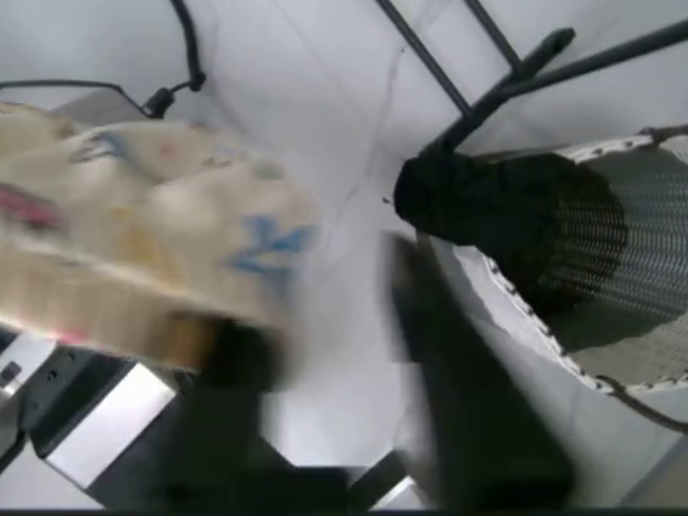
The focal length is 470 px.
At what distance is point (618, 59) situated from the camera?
0.68 metres

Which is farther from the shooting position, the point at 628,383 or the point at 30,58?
the point at 30,58

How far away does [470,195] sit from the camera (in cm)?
52.5

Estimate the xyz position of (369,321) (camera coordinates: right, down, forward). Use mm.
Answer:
(49, 136, 999)

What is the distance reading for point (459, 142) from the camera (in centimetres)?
96.4

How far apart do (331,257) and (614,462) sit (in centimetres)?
90.4

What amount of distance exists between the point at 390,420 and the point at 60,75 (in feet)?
3.14

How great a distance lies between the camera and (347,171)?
0.94m

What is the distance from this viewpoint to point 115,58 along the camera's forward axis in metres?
0.79

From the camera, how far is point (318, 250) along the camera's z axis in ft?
3.11

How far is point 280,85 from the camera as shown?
34.56 inches

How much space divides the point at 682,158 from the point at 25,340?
882mm

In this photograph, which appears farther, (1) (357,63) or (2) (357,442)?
(2) (357,442)

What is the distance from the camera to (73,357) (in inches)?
17.07

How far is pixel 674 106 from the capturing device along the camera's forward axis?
3.654 ft

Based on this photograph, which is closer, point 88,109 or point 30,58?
point 88,109

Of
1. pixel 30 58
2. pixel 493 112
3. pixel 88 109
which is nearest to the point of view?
pixel 88 109

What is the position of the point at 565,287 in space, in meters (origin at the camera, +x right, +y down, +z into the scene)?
(0.442, 0.060, 0.981)

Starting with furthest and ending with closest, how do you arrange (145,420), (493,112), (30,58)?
(493,112) > (30,58) > (145,420)

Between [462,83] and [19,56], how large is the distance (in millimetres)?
831

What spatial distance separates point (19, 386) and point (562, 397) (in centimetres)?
112.9

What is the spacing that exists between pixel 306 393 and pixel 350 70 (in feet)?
2.19

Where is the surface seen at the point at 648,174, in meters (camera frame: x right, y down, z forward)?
(0.491, -0.136, 0.800)
